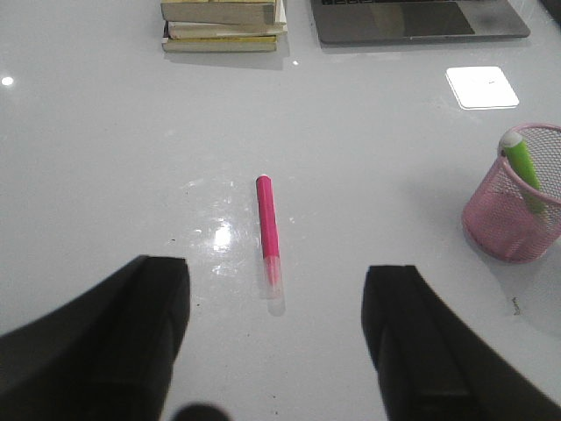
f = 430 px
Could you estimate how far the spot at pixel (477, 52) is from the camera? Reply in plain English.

From where the picture was taken, the spot at pixel (477, 52) is about 0.598 m away.

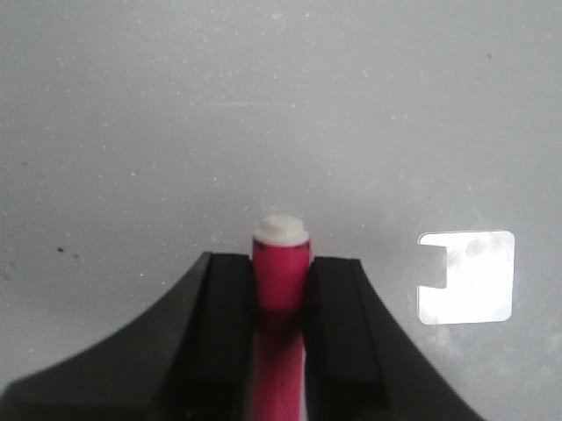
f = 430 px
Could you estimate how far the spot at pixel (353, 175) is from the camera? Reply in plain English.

From where the picture was taken, the spot at pixel (353, 175) is about 0.122 m away.

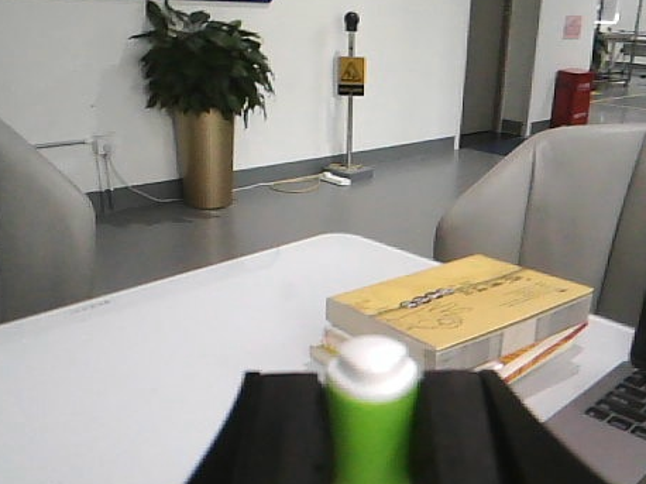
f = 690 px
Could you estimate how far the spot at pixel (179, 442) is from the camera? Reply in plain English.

From where the picture was taken, the spot at pixel (179, 442) is about 0.534 m away.

